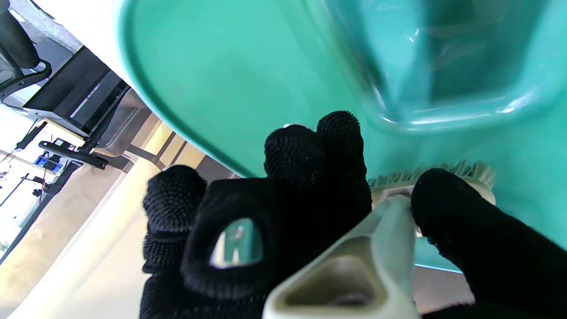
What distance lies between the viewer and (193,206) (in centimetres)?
7.8

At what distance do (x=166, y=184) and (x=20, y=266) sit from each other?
55.2 cm

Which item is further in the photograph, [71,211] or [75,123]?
[75,123]

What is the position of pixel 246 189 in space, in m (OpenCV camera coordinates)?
(-0.011, 0.008, 0.064)

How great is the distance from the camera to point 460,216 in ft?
0.221

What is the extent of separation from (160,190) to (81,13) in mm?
303

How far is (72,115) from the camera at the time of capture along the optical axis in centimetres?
133.8

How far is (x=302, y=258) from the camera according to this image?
70 millimetres

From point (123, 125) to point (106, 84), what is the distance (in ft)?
4.376

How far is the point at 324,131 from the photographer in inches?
3.21

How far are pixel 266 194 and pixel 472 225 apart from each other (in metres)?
0.056

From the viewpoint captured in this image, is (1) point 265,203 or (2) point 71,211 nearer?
(1) point 265,203

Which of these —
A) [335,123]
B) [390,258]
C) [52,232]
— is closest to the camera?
[390,258]

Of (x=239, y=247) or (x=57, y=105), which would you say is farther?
(x=57, y=105)

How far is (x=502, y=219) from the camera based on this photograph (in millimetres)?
62

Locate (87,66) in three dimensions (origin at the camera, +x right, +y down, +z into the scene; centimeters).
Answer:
(-122.6, -55.3, 145.2)

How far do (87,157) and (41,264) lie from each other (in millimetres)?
200

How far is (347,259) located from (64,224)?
1.939 ft

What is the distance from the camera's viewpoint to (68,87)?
1365 millimetres

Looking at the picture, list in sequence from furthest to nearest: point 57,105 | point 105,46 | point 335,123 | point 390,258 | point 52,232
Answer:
point 57,105 > point 52,232 > point 105,46 > point 335,123 > point 390,258

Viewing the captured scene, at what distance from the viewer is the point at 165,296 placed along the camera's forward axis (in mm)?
71

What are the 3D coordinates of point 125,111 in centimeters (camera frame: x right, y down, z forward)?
(-36.7, -10.3, 53.7)

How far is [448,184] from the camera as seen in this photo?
7.5cm
